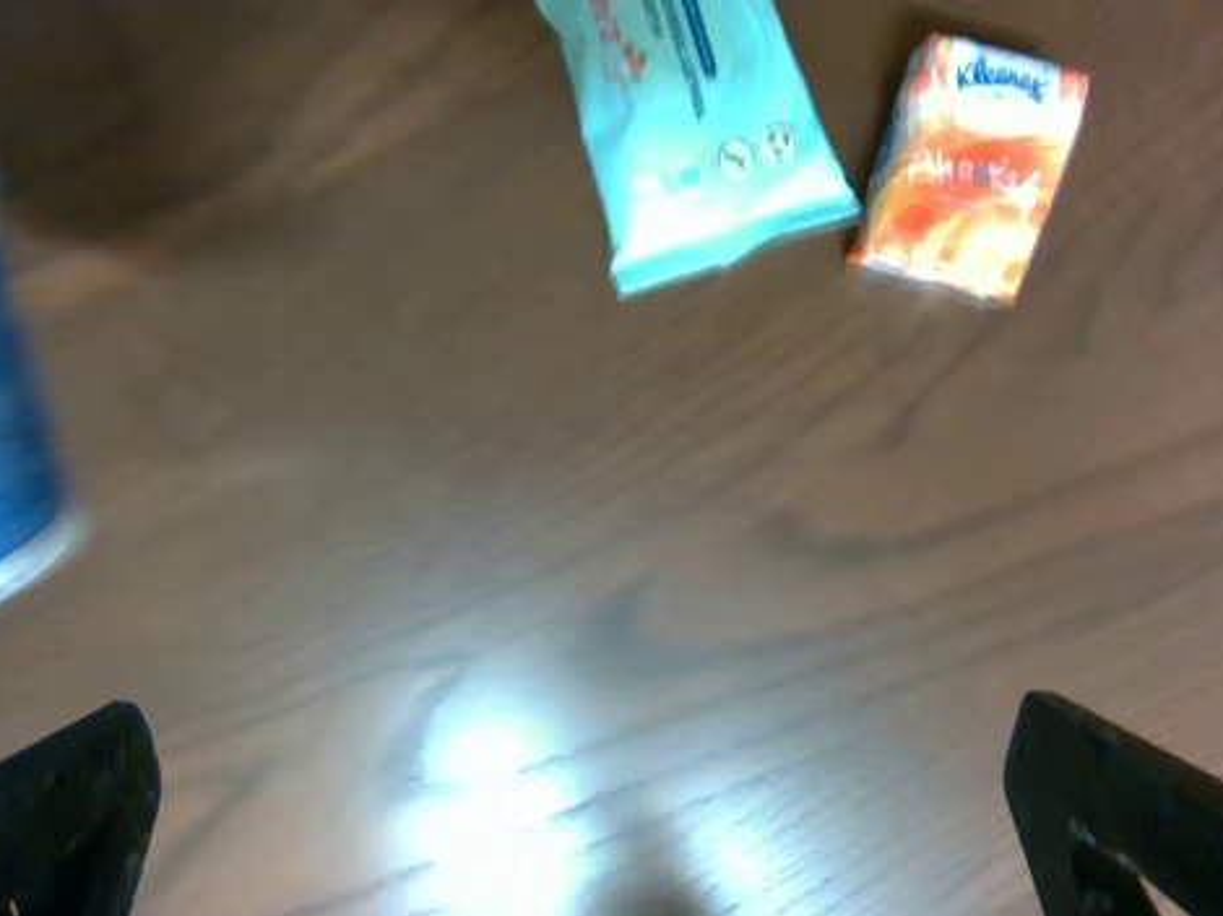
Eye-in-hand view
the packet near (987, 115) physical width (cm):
5.4
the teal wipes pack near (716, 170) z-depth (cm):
27.4
